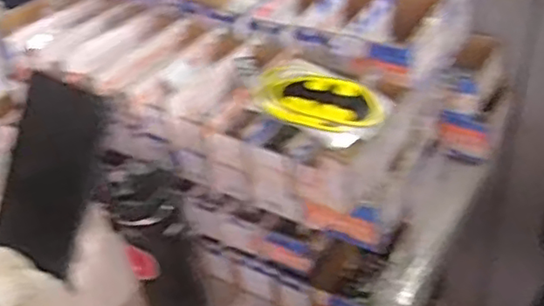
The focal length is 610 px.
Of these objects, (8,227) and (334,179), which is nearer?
(334,179)

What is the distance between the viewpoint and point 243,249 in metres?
0.849

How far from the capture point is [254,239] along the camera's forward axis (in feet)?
2.701

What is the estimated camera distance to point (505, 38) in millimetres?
1025

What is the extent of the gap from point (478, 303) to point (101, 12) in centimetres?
95.9

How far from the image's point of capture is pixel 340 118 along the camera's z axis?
2.186 ft

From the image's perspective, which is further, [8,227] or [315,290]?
[8,227]

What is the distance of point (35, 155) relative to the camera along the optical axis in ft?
2.961

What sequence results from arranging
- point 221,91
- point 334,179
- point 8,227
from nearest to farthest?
point 334,179
point 221,91
point 8,227

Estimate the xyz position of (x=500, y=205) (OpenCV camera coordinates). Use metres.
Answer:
(0.453, 0.103, 1.184)

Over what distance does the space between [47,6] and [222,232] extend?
46.4 cm

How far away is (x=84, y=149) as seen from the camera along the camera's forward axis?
2.899ft

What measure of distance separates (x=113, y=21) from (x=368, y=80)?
0.419 metres

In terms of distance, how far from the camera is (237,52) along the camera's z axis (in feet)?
2.723

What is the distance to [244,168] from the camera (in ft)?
2.314

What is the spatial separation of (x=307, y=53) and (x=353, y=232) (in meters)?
0.242

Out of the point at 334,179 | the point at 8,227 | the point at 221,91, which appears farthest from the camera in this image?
the point at 8,227

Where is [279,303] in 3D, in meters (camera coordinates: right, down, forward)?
(0.014, 0.206, 0.871)

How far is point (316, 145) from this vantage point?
640 mm

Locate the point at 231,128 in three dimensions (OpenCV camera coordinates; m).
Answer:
(-0.045, -0.030, 0.713)

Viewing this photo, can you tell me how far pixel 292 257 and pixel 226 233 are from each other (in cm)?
10.6

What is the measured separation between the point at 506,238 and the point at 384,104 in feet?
2.164

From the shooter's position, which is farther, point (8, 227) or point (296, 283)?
point (8, 227)
